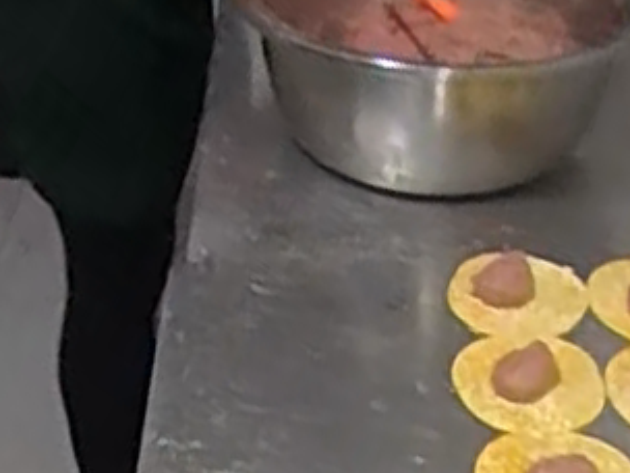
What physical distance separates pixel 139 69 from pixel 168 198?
0.13m

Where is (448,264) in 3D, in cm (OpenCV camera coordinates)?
(8.6, 1.8, 82.7)

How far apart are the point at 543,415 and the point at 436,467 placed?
68mm

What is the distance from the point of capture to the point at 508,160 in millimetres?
910

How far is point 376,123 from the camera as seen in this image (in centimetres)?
86.9

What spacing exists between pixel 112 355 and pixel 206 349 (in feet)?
2.39

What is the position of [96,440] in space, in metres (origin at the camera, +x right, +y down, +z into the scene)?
(-0.255, 0.238, 1.528)

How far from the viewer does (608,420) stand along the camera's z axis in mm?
688

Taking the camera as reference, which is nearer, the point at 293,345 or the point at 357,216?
the point at 293,345

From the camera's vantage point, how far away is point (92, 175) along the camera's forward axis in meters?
1.37

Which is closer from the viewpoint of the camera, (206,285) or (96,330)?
(206,285)

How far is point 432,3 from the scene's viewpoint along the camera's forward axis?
962 mm

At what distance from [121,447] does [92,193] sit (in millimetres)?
304

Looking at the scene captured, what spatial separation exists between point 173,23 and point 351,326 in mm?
632

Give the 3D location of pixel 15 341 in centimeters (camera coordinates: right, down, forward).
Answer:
(-47.4, 16.6, 208.4)

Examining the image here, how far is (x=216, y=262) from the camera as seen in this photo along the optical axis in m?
0.82

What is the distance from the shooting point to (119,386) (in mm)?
1459

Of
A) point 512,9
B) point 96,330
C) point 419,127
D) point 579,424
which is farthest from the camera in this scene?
point 96,330

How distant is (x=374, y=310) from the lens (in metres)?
0.78

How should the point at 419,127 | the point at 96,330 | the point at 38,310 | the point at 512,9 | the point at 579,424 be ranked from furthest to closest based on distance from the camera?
1. the point at 38,310
2. the point at 96,330
3. the point at 512,9
4. the point at 419,127
5. the point at 579,424

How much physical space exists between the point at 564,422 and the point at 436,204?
0.23 meters

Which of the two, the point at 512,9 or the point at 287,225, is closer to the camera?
the point at 287,225

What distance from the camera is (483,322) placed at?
75.5cm
